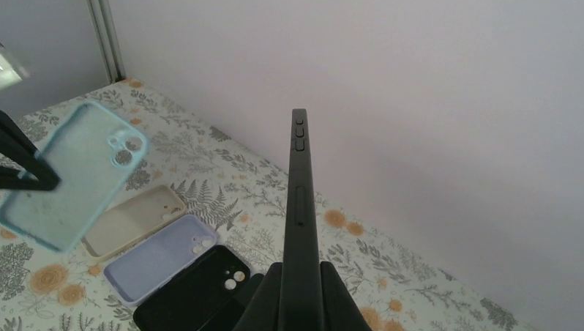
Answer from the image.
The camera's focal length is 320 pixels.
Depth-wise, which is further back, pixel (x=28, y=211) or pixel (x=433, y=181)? pixel (x=433, y=181)
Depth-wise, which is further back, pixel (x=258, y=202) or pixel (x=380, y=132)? pixel (x=258, y=202)
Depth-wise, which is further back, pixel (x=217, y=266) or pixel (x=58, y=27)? pixel (x=58, y=27)
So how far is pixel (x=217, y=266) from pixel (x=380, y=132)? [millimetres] 313 mm
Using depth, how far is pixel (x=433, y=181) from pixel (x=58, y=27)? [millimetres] 773 mm
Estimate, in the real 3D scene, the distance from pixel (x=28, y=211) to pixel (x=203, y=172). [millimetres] 300 mm
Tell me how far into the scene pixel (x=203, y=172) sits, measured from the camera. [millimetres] 601 mm
